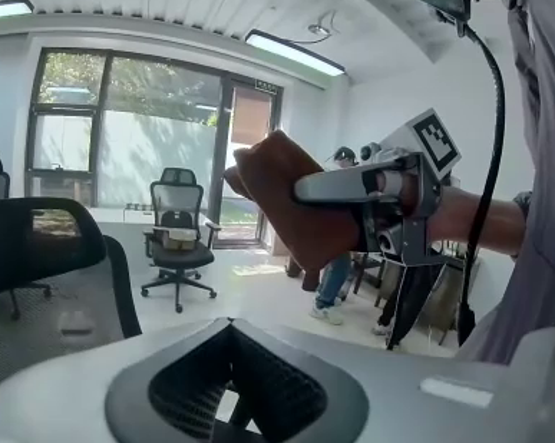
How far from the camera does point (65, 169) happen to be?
1.854 m

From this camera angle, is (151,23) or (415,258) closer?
(415,258)

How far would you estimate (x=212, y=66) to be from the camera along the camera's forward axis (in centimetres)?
256.4

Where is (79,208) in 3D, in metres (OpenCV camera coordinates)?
(-0.414, -0.025, 0.338)

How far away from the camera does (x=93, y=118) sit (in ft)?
6.306

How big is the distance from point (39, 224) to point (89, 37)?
3.013 m

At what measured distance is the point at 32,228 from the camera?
10.06 inches

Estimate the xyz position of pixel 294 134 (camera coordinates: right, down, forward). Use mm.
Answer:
(288, -1315, 3165)

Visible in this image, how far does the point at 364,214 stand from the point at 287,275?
2612 mm

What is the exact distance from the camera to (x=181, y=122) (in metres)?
2.571

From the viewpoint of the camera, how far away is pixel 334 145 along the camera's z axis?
315.1cm

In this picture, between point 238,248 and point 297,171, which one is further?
point 238,248

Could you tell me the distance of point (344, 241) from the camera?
209 mm

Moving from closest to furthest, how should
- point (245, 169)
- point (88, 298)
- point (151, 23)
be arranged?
point (245, 169) → point (88, 298) → point (151, 23)

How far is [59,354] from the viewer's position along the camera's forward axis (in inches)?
10.20

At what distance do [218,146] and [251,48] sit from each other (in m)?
1.460

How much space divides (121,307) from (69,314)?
142 mm

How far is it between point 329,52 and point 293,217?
3354 millimetres

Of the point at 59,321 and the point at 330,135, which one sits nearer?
the point at 59,321

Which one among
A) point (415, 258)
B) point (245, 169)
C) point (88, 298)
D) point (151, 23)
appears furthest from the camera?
point (151, 23)

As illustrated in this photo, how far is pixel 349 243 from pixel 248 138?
324.2 cm

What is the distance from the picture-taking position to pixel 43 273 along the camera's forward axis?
0.275 meters

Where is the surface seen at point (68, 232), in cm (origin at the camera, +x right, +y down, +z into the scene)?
(-43.3, 2.9, 32.2)
